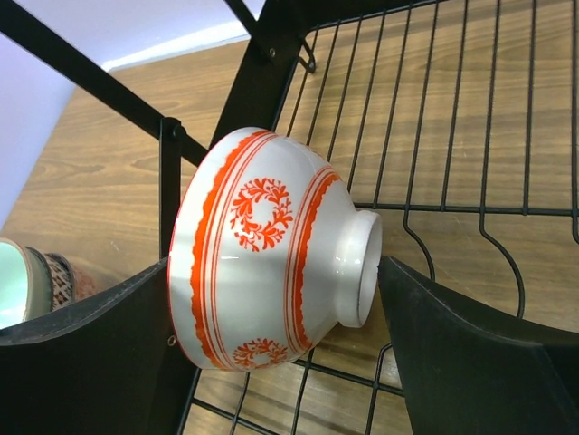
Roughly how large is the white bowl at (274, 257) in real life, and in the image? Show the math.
Physical size ≈ 9.2 cm
Edge pixels: (257, 368), (292, 141)
Size in the image = √((292 − 257)² + (368 − 141)²) = 230 px
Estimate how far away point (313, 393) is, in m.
0.196
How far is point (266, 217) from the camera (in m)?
0.122
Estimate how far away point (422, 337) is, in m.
0.099
